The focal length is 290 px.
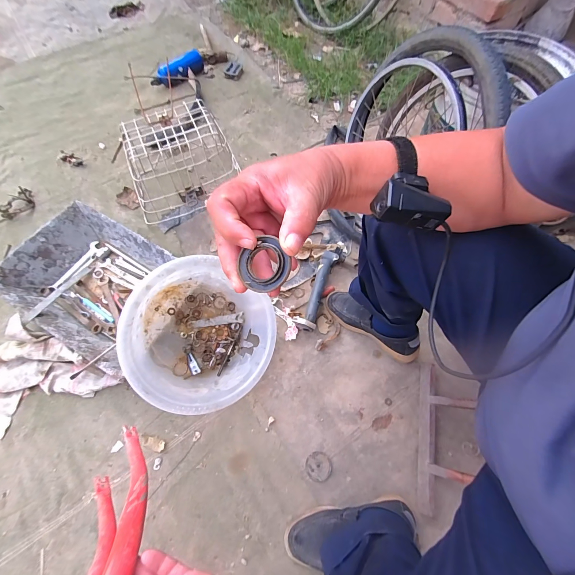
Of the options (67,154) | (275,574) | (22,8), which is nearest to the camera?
(275,574)

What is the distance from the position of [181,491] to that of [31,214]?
36.35 inches

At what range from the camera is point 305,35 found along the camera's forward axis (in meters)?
1.39

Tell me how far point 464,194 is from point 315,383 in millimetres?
574

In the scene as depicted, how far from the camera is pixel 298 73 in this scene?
1.23m

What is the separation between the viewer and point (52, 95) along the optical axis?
1.13 metres

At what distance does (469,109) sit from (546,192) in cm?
56.9

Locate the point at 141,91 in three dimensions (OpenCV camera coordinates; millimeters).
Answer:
(-611, -822, 1201)

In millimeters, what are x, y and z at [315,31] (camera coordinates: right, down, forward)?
(130, -1208, 1355)

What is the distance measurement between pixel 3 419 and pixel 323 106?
1.42 metres

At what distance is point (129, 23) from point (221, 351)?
5.387 feet

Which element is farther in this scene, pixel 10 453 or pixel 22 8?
pixel 22 8

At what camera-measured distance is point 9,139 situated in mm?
1025

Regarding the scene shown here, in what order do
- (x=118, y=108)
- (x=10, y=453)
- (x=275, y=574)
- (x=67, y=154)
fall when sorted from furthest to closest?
(x=118, y=108)
(x=67, y=154)
(x=10, y=453)
(x=275, y=574)

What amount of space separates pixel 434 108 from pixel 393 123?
0.11 metres

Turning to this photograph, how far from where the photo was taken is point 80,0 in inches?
56.05

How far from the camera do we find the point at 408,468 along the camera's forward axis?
66.2 cm

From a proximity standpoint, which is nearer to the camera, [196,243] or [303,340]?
[303,340]

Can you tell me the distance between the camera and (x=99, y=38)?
4.249ft

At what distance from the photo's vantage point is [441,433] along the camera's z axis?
2.268 feet

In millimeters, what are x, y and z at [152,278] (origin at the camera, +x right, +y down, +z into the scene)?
(-271, -18, 575)

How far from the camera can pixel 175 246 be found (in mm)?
884

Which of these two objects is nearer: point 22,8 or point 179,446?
point 179,446
